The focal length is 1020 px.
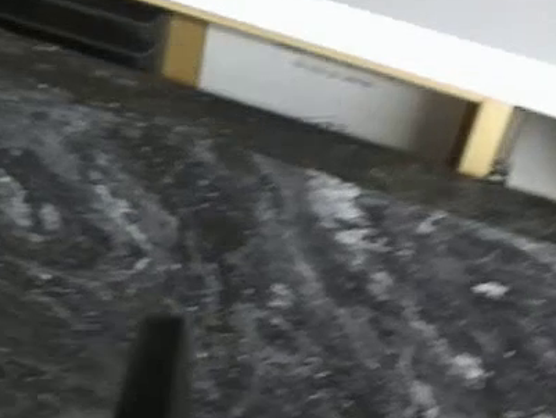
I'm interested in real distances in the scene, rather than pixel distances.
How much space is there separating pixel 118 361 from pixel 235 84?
17.2 cm

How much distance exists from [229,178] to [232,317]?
6.9cm

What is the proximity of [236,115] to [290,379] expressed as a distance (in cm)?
12.3

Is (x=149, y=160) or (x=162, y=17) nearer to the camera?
(x=149, y=160)

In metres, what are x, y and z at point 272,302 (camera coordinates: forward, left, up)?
(0.445, 0.003, -0.041)

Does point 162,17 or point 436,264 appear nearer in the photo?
point 436,264

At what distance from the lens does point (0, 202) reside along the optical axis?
1.512ft

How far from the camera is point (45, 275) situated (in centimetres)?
47.3

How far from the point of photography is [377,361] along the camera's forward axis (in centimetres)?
44.5

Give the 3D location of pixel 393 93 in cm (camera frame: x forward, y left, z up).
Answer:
(52.8, -5.9, 5.9)

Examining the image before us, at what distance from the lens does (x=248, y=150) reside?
416 millimetres

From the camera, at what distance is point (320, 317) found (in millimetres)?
442

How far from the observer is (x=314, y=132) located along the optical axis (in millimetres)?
433

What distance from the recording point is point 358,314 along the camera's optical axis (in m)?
0.44

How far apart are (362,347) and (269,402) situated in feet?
0.19

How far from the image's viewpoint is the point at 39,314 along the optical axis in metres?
0.48

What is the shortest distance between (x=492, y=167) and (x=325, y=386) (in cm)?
12.8

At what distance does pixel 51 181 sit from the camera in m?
0.45

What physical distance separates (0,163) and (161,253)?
82 millimetres

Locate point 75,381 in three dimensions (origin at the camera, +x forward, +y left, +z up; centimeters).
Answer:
(49.9, 10.0, -8.5)
